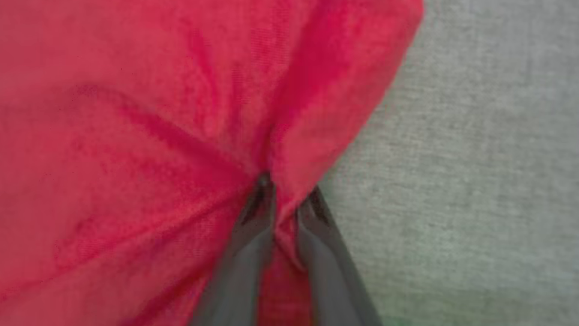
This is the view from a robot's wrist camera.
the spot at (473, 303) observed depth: 8.9 centimetres.
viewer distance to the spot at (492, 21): 9.2 centimetres.
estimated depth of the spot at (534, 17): 9.1 centimetres.
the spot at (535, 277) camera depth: 8.7 centimetres.
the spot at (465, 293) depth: 8.9 centimetres.
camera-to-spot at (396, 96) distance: 9.3 centimetres.
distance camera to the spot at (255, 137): 9.5 centimetres.
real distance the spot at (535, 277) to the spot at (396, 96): 7.0 centimetres.
